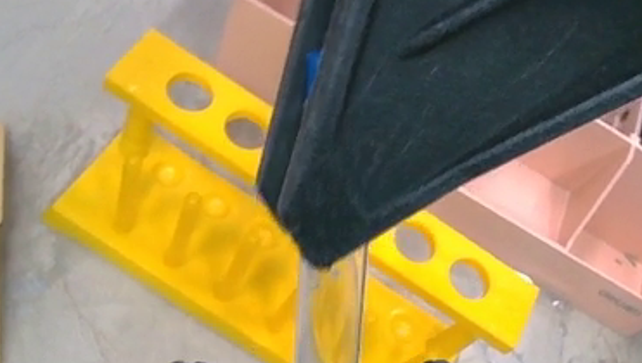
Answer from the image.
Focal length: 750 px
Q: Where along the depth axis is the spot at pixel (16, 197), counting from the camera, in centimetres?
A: 40cm
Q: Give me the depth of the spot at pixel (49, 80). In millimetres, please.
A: 441mm
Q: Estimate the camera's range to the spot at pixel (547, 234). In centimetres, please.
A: 47cm
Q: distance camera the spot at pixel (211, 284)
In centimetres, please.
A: 39cm
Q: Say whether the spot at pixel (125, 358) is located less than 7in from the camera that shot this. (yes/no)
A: no
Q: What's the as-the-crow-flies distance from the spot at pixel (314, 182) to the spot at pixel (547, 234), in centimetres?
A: 39cm
